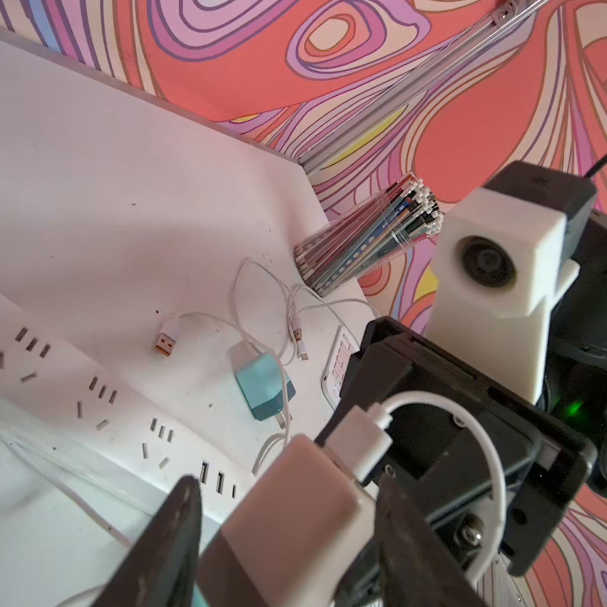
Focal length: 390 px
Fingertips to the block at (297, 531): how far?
Around 13 millimetres to the block at (297, 531).
